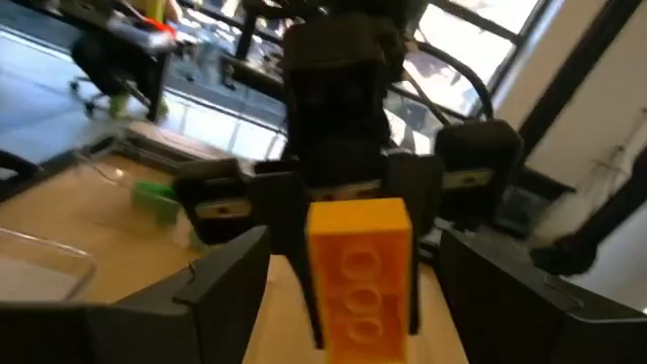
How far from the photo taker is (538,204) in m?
3.273

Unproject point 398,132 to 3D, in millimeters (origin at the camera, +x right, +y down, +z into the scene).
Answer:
(282, -204, 1275)

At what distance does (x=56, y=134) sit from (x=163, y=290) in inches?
102.49

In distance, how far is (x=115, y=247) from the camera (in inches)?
17.67

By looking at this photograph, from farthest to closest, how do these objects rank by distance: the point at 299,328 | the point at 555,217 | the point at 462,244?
1. the point at 555,217
2. the point at 299,328
3. the point at 462,244

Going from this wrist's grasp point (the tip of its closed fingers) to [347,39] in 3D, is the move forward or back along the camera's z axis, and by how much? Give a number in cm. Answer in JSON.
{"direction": "forward", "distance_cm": 8.6}

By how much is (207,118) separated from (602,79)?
335.8cm

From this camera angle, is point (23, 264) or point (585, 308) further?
point (23, 264)

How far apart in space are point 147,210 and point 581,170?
380.6 cm

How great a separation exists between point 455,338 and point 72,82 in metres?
3.344

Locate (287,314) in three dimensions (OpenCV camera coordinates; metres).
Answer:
(-0.056, 0.186, 0.468)

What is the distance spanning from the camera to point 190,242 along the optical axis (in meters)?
0.508

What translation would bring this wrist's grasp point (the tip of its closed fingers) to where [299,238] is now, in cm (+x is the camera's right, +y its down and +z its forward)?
(-2.5, 1.0, 7.2)

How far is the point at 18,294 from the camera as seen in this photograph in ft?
0.999

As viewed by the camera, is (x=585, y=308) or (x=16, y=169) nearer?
(x=585, y=308)

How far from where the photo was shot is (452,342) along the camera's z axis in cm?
54.9

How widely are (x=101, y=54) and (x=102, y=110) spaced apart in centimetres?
50.5

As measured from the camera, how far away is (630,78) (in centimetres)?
269.9

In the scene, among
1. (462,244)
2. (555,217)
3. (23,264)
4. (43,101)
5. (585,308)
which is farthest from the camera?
(555,217)

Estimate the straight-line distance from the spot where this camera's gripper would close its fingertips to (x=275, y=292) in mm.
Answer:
420

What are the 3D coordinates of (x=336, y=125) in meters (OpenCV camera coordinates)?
(0.006, -0.037, 0.204)

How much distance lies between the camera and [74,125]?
219.4 cm

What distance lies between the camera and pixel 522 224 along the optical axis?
132.96 inches

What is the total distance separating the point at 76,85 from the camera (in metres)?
2.670

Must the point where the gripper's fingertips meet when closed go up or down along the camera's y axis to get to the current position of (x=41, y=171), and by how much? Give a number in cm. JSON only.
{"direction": "up", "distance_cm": 4.0}

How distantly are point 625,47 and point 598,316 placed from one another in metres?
3.633

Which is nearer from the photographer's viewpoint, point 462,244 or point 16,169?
point 462,244
